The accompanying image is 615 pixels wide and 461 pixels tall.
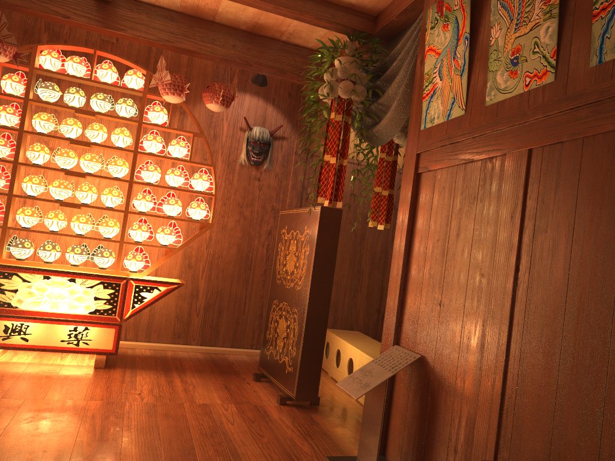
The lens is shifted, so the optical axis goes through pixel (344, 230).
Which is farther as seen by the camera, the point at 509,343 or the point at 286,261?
the point at 286,261

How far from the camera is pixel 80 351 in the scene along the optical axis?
3597 millimetres

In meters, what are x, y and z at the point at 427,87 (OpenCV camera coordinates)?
(0.41, -0.70, 2.59)

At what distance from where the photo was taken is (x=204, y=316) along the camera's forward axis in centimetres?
462

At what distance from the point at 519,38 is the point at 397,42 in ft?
4.75

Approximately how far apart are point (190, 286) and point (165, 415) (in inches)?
74.1

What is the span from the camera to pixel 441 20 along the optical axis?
2.50 metres

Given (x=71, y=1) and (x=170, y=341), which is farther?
(x=170, y=341)

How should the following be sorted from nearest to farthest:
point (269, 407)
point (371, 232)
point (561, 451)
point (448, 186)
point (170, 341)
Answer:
point (561, 451), point (448, 186), point (269, 407), point (170, 341), point (371, 232)

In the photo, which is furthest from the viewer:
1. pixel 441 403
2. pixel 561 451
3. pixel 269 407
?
pixel 269 407

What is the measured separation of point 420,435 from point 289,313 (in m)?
1.44

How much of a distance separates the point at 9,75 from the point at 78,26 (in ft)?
1.85

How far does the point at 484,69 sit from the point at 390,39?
144 cm

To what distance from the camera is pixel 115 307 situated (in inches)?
145

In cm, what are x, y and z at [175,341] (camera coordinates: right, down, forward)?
(-145, 95, 454)

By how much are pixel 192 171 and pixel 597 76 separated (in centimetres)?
364

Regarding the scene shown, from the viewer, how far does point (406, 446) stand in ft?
7.80

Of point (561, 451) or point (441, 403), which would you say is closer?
point (561, 451)

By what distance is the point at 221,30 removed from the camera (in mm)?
3887

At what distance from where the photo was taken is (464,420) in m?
2.01

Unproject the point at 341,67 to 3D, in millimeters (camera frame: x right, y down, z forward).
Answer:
(-21, -1038, 3381)

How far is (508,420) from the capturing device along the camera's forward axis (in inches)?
70.4

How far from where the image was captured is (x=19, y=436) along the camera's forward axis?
2281mm
